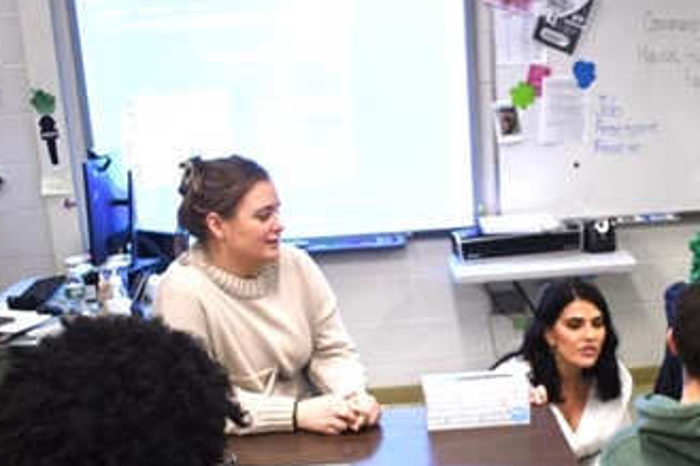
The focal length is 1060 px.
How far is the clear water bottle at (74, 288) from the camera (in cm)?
357.8
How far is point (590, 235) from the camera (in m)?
4.34
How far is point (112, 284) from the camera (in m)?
3.40
